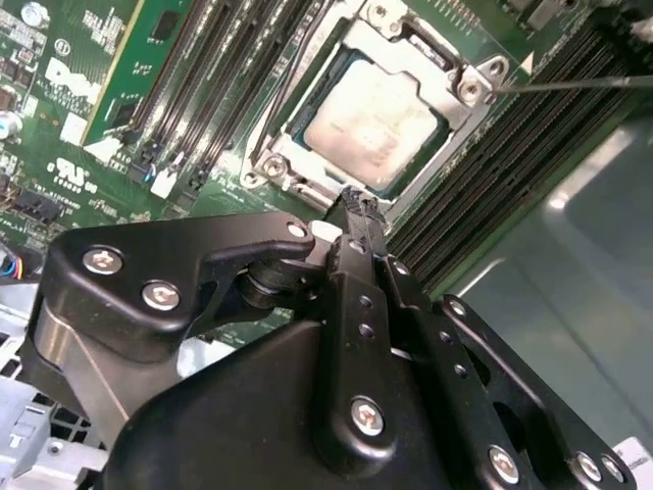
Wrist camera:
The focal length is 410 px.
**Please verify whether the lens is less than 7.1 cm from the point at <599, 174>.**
No

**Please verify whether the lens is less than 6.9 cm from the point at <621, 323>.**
No

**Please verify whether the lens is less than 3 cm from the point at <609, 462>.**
No

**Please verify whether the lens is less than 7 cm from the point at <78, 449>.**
No

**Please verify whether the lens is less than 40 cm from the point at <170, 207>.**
Yes

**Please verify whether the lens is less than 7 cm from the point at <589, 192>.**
No

